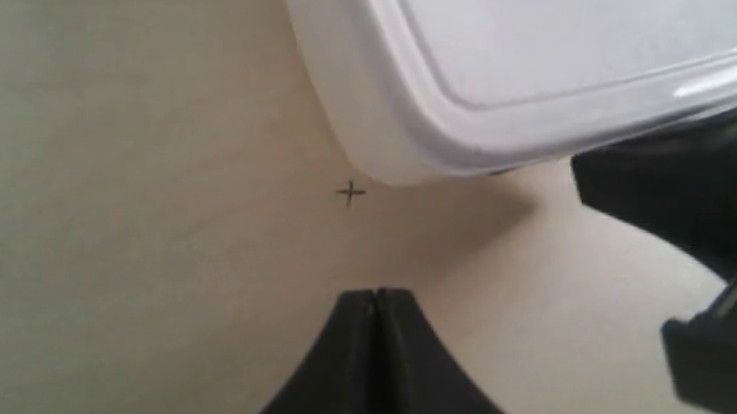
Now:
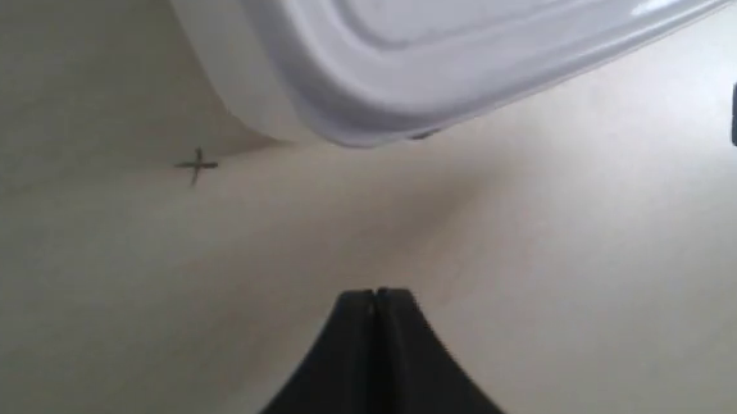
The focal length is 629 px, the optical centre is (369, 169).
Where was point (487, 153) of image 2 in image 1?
[570, 185]
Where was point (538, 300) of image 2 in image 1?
[625, 309]
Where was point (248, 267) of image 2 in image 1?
[388, 270]
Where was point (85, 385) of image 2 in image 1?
[279, 352]
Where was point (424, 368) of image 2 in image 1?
on the gripper
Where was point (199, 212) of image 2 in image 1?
[351, 228]
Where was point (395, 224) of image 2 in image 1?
[498, 241]
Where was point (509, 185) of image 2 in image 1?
[591, 211]
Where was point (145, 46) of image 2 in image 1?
[311, 109]
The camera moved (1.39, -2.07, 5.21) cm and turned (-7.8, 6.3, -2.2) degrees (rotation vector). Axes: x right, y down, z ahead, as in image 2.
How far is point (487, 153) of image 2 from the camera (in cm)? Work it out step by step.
In image 1: (570, 185)
Lens distortion: small
Without the rotation = (570, 185) rotated by (7.8, -6.3, 2.2) degrees = (498, 106)
Shift in y = 106 - 153 = -47 px
Pixels from centre = 106 - 169 = -63 px
Depth = (focal length · move down - pixels from centre · move ahead) / shift = (629 · (-2.07) - (-63) · 5.21) / (-47) = (-1302.03 - (-328.23)) / (-47) = -973.8 / (-47) = 20.7 cm
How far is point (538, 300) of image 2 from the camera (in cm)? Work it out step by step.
In image 1: (625, 309)
Lens distortion: small
Without the rotation = (625, 309) rotated by (7.8, -6.3, 2.2) degrees = (539, 226)
Shift in y = 226 - 300 = -74 px
Pixels from centre = 226 - 169 = 57 px
Depth = (focal length · move down - pixels from centre · move ahead) / shift = (629 · (-2.07) - 57 · 5.21) / (-74) = (-1302.03 - 296.97) / (-74) = -1599 / (-74) = 21.6 cm
